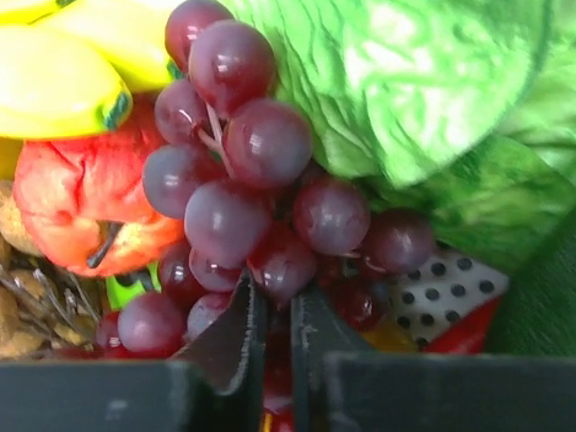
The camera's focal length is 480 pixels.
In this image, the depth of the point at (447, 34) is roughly 91mm.
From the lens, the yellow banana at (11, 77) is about 128mm away.
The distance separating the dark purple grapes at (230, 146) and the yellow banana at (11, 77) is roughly 66mm.
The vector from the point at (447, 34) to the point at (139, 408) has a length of 86mm.
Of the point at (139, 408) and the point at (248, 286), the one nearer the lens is the point at (139, 408).
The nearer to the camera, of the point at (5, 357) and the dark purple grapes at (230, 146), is the dark purple grapes at (230, 146).
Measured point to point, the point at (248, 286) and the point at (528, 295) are 67mm apart.
